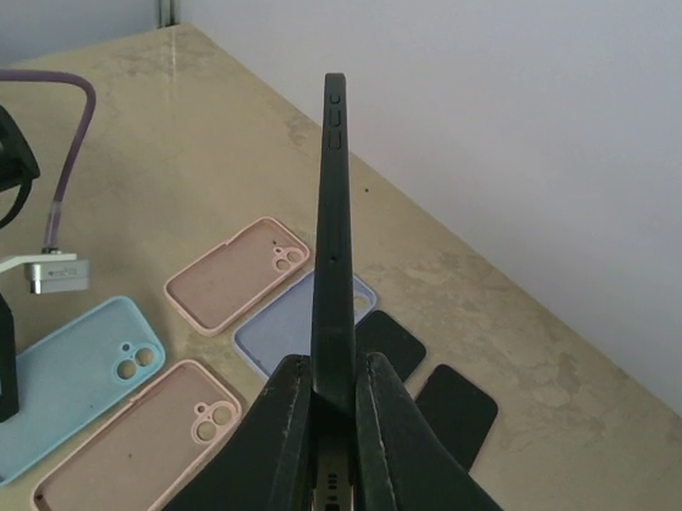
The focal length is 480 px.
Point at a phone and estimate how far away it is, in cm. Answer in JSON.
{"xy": [457, 410], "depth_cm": 45.1}
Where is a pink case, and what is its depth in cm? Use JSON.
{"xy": [237, 273], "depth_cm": 50.5}
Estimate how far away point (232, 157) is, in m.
0.622
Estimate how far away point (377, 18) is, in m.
0.552
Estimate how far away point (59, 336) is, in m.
0.416
